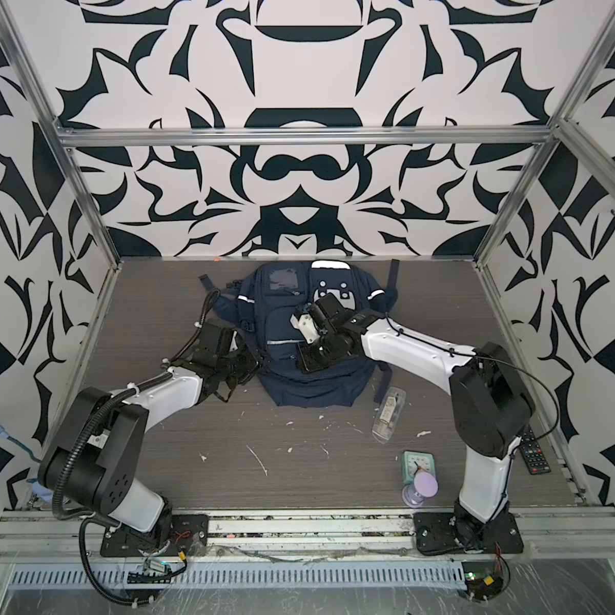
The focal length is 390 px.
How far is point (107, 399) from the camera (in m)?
0.500
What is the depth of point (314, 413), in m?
0.918
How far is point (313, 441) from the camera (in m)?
0.876
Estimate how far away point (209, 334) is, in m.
0.727
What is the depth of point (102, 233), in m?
1.173
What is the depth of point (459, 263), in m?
1.274
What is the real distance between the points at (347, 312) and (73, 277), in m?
0.766
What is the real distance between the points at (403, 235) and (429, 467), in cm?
70.2
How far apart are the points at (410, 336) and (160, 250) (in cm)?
91.5
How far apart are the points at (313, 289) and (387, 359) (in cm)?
44.0
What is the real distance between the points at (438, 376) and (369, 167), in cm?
68.6
